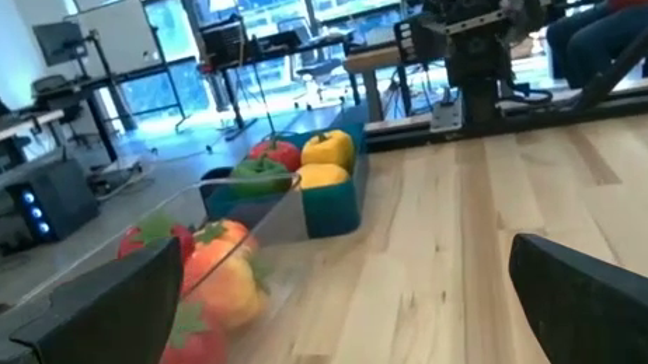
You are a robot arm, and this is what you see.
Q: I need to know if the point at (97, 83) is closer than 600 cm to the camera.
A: yes
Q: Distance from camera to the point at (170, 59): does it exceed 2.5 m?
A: yes
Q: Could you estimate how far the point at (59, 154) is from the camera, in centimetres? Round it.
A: 347 cm
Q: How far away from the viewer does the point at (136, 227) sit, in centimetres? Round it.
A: 41 cm
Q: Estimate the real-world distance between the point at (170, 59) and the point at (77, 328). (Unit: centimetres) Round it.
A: 498 cm
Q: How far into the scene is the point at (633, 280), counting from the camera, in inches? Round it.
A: 3 in
